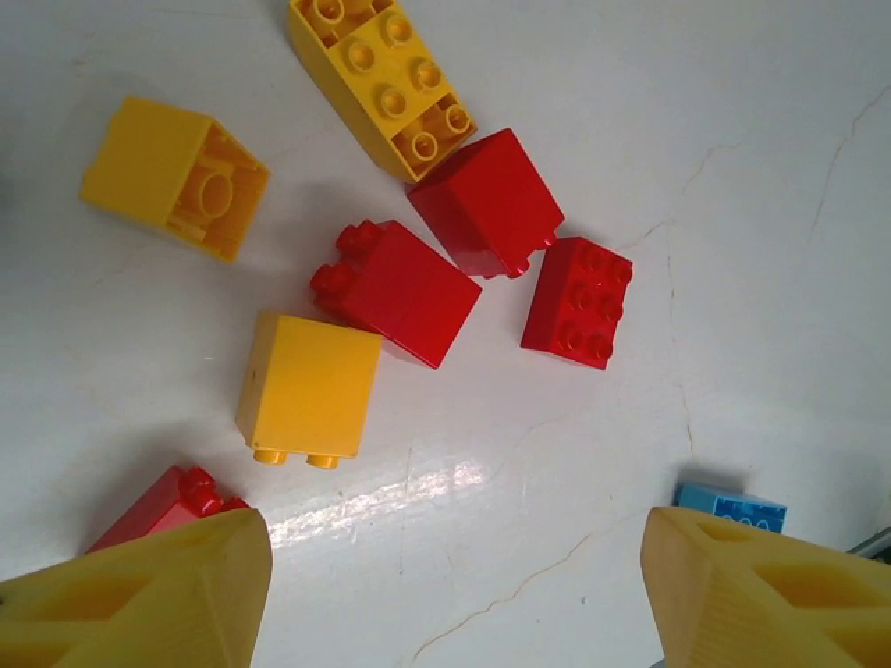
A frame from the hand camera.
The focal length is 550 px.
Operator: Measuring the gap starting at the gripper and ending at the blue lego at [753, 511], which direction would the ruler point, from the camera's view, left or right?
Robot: Right.
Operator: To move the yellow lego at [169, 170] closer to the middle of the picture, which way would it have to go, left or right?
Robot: Right.
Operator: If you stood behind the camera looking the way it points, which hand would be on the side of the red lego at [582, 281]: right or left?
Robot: Right.
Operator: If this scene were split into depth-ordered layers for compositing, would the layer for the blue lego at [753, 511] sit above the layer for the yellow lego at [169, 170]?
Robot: No.
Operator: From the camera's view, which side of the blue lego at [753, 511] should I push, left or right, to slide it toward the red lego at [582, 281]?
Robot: Right.
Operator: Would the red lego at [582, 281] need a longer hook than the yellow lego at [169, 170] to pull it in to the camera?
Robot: Yes.
